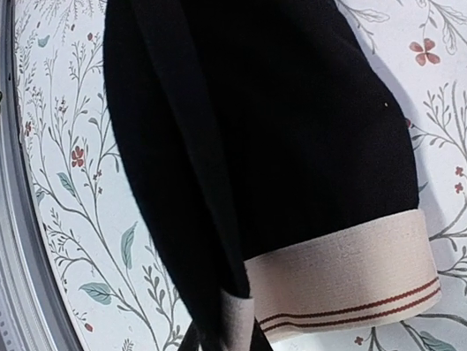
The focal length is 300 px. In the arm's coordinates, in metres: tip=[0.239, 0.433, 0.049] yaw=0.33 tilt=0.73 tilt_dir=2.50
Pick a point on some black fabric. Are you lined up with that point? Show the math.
Black fabric: at (264, 140)
Spot straight below the gripper: (223, 324)
Gap right in the image ≈ 0.008 m
Gap up in the image ≈ 0.068 m
Image right, in the arm's axes = (cos(yaw), sin(yaw)) = (cos(0.33), sin(0.33)) = (0.946, 0.324)
Image up, in the arm's axes = (-sin(yaw), cos(yaw)) = (-0.324, 0.946)
Move = gap right · image right + gap up · image up = 0.008 · (0.946, 0.324) + 0.068 · (-0.324, 0.946) = (-0.014, 0.067) m
Goal = tip + move = (0.239, 0.433) + (-0.014, 0.067) = (0.225, 0.500) m
Distance to move = √((-0.014)² + 0.067²) = 0.068 m
Lined up (within 0.02 m)? 0.068 ≥ 0.02, so no
